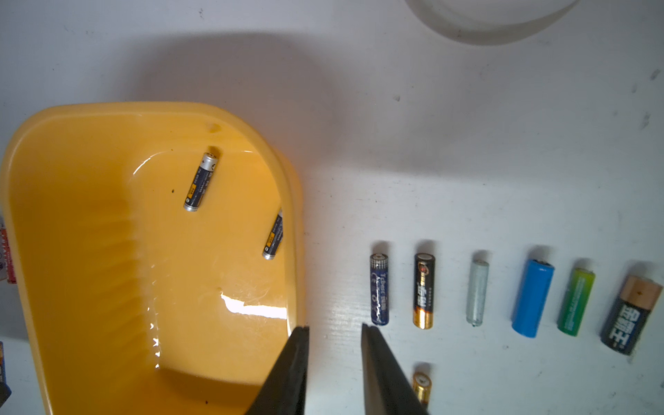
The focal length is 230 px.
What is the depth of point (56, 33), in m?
0.177
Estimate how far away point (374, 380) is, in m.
0.073
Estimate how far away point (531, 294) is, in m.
0.156
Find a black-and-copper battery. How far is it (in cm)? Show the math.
Position in the image: (208, 163)
Edge pixels: (189, 210), (212, 154)
Apparent size = √((212 − 189)² + (210 − 154)²) = 61 px
Real size ≈ 4.4 cm
Depth = focal length × real size ÷ apparent size = 230 × 4.4 ÷ 61 = 16.6 cm
